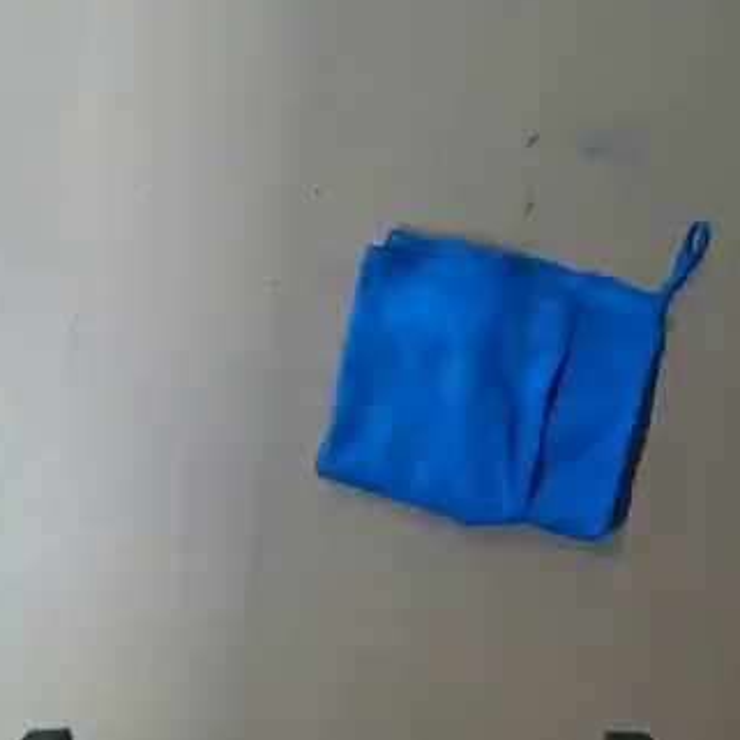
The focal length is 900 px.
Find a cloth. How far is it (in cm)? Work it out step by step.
Location: (496, 367)
Edges: (351, 319), (650, 387)
Span in pixels = √((650 − 351)² + (387 − 319)²) = 307 px
Physical span ≈ 16.8 cm
Depth = focal length × physical span / span in pixels = 900 × 16.8 / 307 = 49.3 cm
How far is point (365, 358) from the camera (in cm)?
49.6
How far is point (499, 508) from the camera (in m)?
0.50
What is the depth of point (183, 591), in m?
0.53
